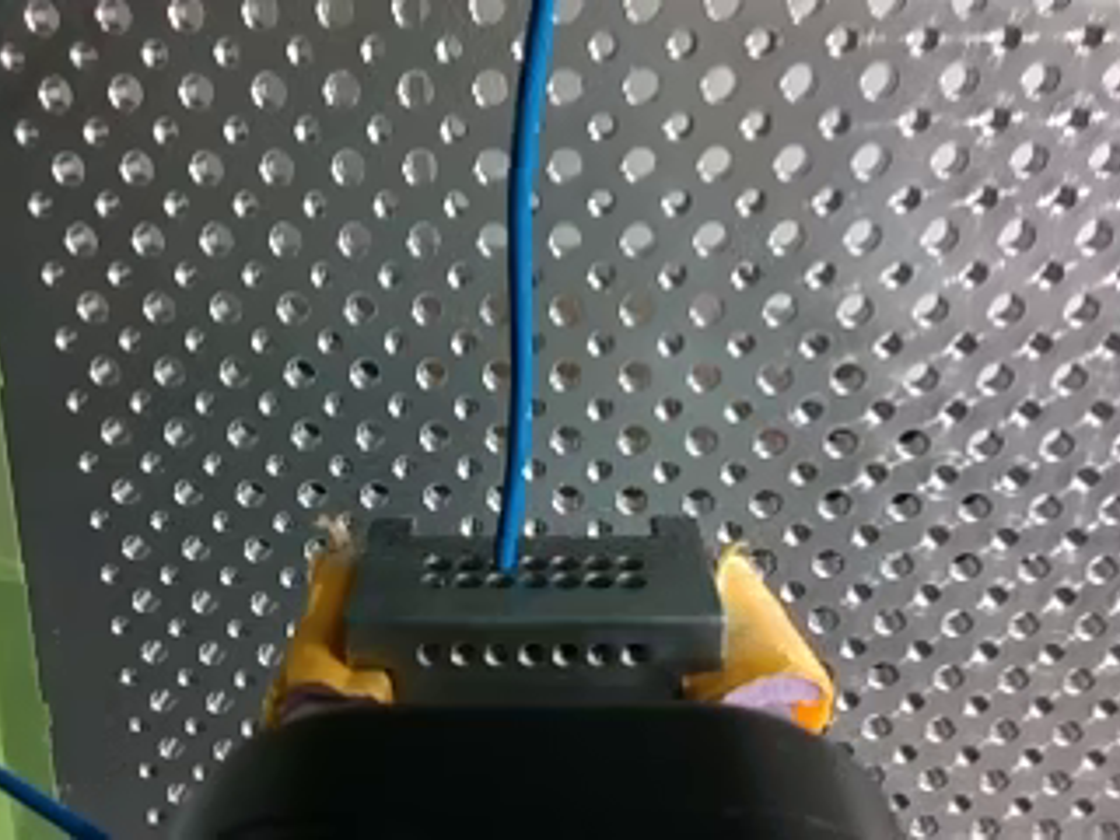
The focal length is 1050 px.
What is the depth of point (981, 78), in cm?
26.9
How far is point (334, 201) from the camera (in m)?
0.295
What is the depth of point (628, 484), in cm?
32.1
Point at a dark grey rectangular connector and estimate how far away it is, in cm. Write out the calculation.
Position in the image: (586, 628)
Opposite edges: (348, 610), (719, 610)
Size in pixels = 719 - 348 = 371 px
Real size: about 4.2 cm
Distance from the camera = focal length * real size / size in pixels = 1050 * 4.2 / 371 = 11.9 cm
